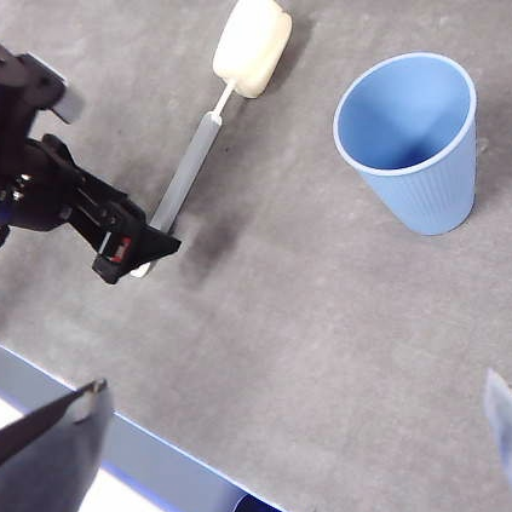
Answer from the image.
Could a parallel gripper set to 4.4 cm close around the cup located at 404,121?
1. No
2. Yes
1
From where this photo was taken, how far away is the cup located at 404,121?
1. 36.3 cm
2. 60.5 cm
1
